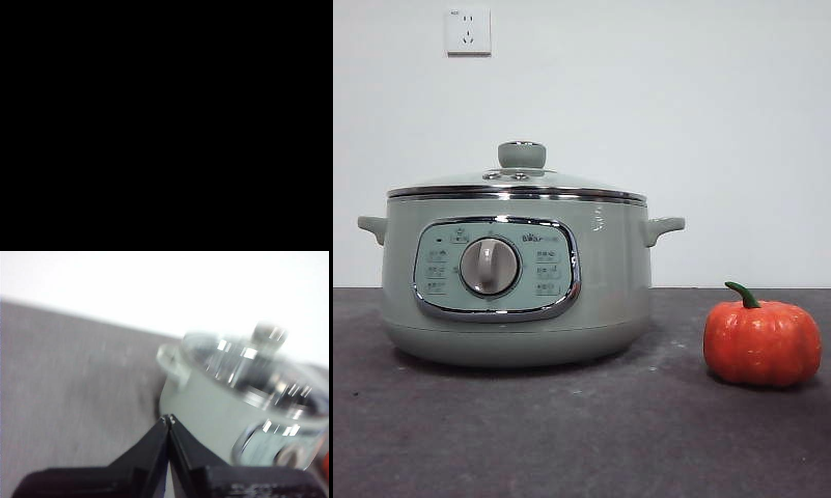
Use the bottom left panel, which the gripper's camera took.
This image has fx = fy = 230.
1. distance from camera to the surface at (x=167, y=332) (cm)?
~85.2 centimetres
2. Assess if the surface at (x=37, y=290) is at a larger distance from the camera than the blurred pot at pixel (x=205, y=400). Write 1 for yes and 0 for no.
1
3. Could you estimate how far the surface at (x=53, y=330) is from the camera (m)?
~0.597 metres
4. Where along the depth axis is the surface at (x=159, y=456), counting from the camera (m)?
~0.091 metres
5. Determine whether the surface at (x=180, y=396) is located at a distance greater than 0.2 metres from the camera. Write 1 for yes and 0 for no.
1
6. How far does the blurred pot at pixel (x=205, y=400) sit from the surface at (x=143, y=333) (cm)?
~52.5 centimetres
